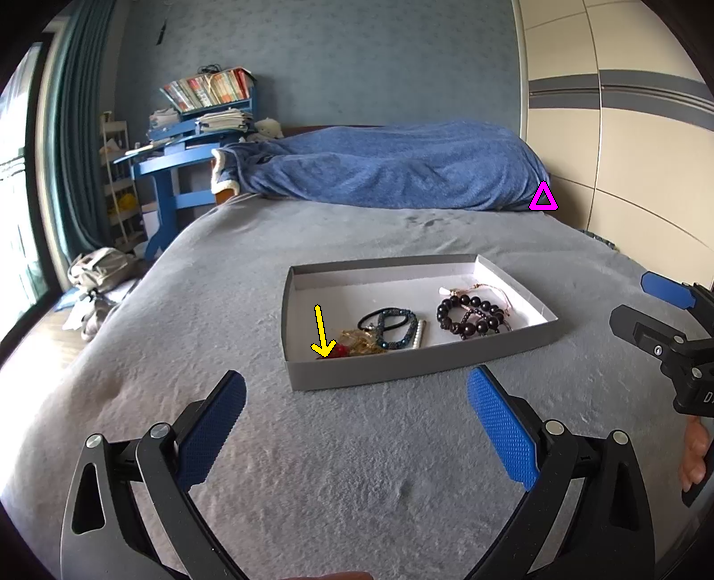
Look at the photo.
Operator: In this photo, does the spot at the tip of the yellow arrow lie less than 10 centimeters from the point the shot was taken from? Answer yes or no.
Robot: no
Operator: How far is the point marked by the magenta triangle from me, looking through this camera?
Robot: roughly 88.6 centimeters
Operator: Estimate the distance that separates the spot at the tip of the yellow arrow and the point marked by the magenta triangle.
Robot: roughly 111.9 centimeters
